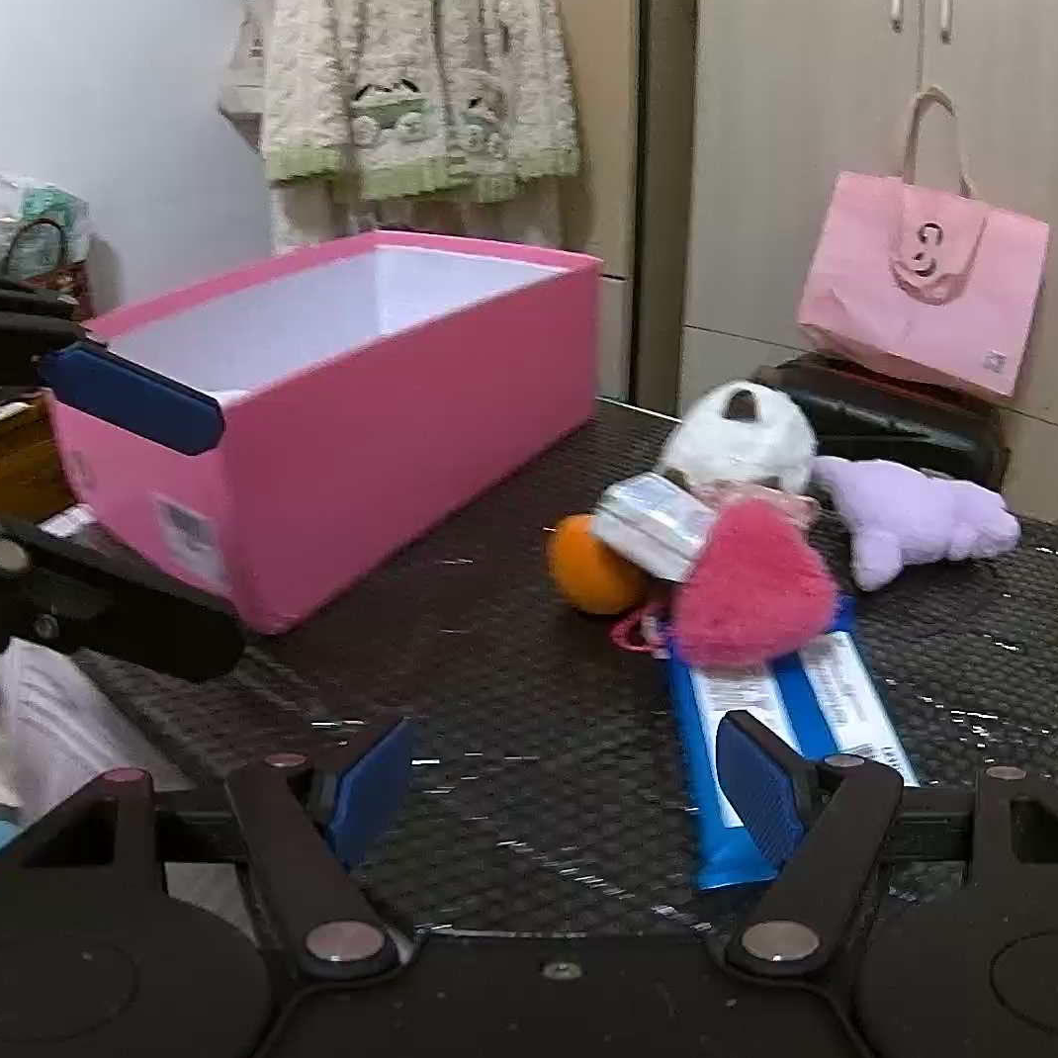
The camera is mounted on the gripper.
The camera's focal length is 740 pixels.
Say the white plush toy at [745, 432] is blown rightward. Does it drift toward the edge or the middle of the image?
The edge
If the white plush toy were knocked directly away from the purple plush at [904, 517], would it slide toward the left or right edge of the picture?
Left
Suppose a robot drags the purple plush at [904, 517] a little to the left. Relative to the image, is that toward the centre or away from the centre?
Toward the centre
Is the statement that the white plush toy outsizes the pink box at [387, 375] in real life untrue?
Yes
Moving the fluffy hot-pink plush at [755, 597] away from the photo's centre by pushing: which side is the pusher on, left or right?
Left
